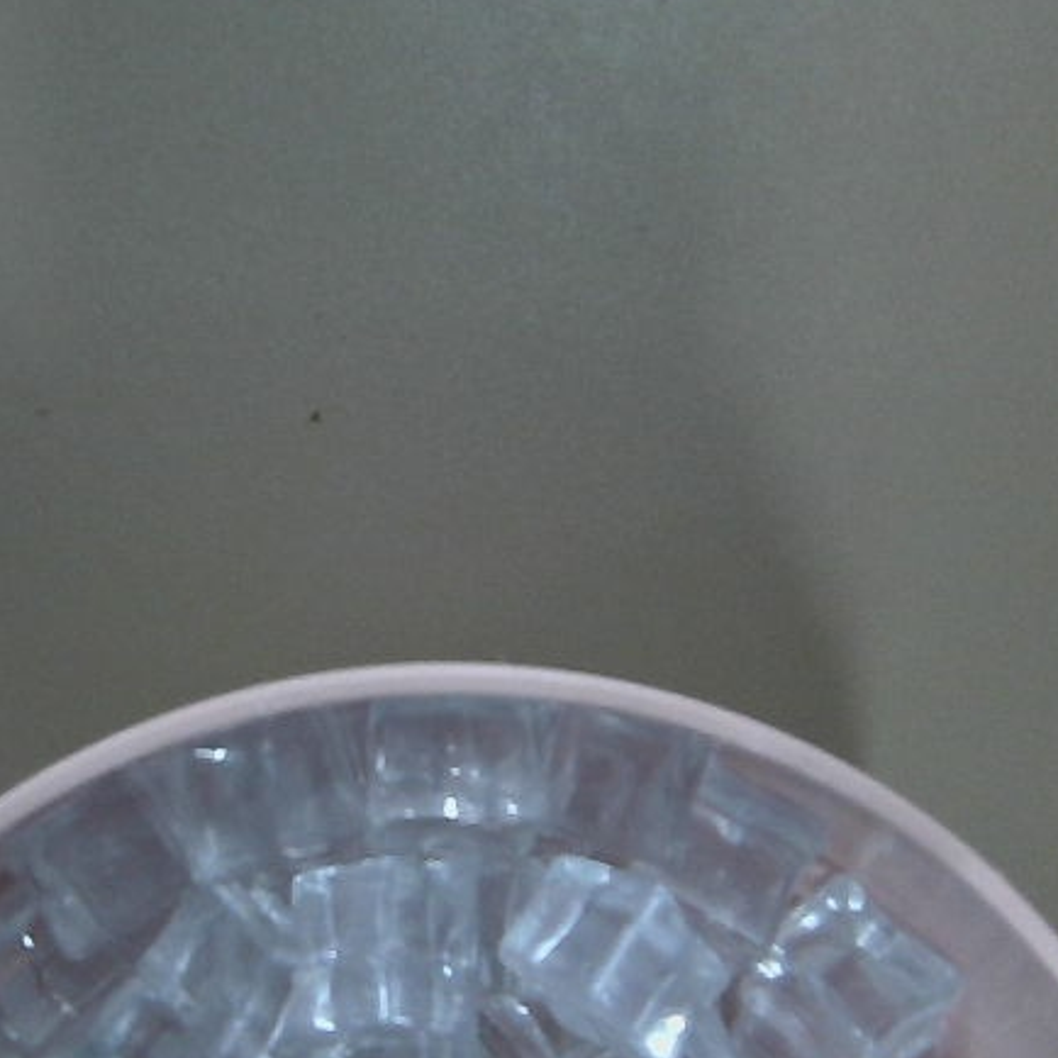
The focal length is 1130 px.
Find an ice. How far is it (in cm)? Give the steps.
Location: (598, 944)
Edge pixels: (539, 884), (672, 1017)
Size in the image = sqrt((672 - 539)^2 + (1017 - 884)^2) = 188 px
True size ≈ 2.9 cm
Distance from the camera = focal length * true size / size in the image = 1130 * 2.9 / 188 = 17.4 cm
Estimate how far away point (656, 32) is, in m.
0.220
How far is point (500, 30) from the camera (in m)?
0.220
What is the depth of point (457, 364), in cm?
22.6
